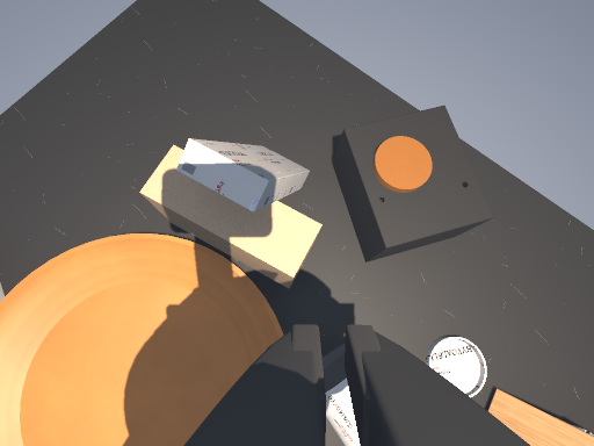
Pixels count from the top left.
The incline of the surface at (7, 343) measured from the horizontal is 28°.
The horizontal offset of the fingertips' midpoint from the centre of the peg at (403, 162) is 15.9 cm.
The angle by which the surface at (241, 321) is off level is 25°.
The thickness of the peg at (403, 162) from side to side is 4.8 cm.
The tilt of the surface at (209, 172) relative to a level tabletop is 29°.
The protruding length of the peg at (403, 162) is 0.7 cm.
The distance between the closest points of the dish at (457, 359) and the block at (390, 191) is 8.6 cm.
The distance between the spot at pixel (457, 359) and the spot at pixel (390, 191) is 16.9 cm.
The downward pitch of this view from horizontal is 74°.
